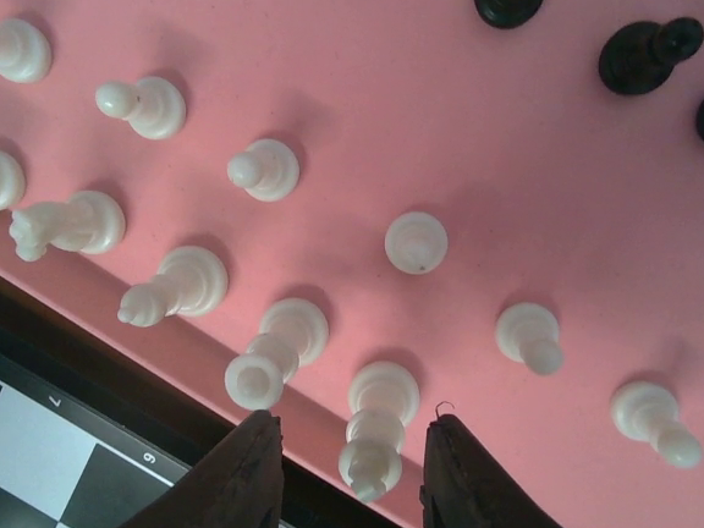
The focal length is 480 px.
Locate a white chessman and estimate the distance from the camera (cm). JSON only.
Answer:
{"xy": [380, 432], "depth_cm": 10.5}

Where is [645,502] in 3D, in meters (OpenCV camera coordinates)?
(0.082, 0.067, 0.131)

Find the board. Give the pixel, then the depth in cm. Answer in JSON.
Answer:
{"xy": [34, 452], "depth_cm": 13.9}

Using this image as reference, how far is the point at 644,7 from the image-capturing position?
0.357 feet

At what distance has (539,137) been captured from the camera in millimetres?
117

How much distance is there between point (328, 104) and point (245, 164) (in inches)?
1.21

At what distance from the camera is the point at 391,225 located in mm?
122

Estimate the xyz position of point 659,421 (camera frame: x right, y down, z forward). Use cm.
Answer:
(7.5, 3.8, 11.4)

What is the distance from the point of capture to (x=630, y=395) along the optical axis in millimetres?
122

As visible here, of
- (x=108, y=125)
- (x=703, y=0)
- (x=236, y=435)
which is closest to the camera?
(x=236, y=435)

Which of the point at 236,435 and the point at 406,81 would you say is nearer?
the point at 236,435

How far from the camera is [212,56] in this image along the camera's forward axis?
0.407 feet

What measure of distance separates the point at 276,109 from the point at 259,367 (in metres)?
0.067

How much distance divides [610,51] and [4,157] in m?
0.160

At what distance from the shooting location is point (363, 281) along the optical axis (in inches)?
5.10

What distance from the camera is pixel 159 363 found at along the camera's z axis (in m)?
0.131

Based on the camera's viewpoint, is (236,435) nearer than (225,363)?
Yes

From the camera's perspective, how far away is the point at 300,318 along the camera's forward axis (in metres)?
0.126

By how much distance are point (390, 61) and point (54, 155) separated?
3.83 inches
